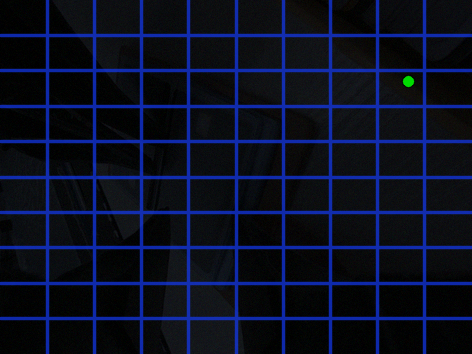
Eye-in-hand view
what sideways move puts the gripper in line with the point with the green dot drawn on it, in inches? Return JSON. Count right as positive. {"right_in": 1.6}
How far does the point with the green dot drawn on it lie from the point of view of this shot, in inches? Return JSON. {"value_in": 2.4}
